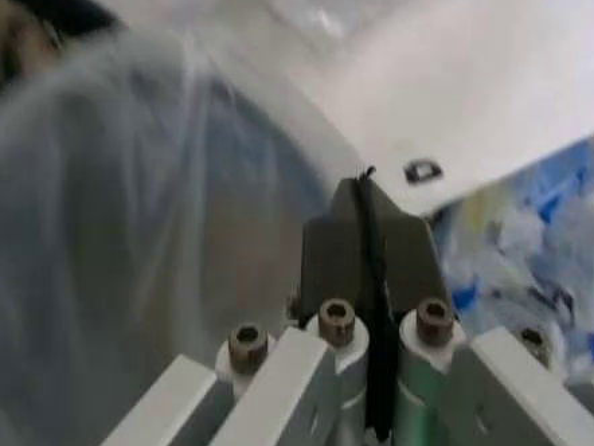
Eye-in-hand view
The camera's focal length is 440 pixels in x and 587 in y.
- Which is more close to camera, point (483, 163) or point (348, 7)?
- Point (348, 7).
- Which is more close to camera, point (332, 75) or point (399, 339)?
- Point (399, 339).
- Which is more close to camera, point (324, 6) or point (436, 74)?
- Point (324, 6).
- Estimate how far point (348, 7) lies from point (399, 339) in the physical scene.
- About 356 mm.
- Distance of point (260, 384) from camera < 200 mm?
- Yes.
